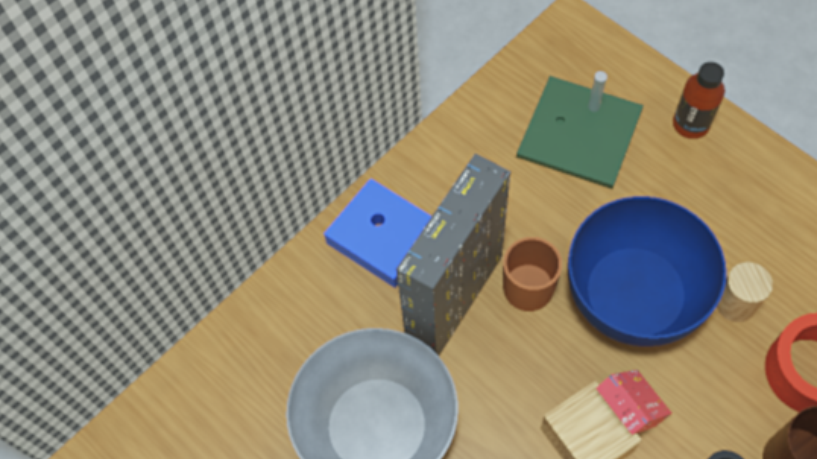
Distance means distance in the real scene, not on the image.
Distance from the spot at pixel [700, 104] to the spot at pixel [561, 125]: 6.8 inches
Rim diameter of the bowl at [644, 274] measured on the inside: 6.5 inches
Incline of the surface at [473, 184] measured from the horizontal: 0 degrees
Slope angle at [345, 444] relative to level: 0 degrees
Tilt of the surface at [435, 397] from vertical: 41 degrees
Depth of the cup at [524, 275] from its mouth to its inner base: 2.5 inches
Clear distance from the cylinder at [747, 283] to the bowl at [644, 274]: 0.3 inches
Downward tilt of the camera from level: 62 degrees
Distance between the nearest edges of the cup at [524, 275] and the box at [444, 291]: 0.5 inches
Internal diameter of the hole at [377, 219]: 0.7 inches
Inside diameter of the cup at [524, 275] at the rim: 2.3 inches
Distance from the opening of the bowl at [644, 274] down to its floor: 2.8 inches
